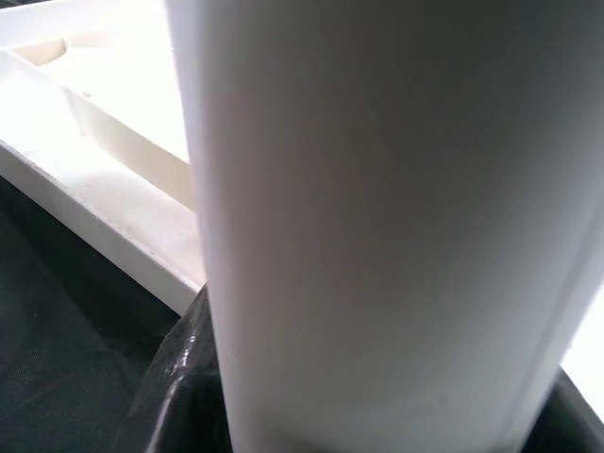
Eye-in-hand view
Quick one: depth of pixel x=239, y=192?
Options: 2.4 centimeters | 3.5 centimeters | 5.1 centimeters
5.1 centimeters
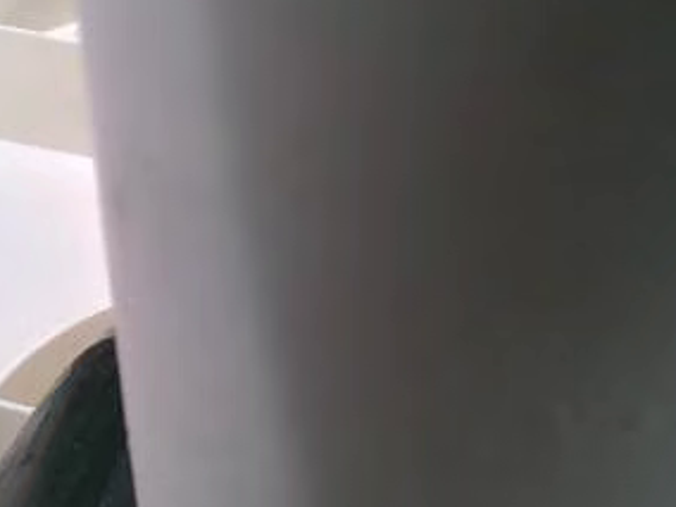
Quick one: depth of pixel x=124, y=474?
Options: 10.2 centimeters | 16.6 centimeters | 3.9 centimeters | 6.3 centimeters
6.3 centimeters
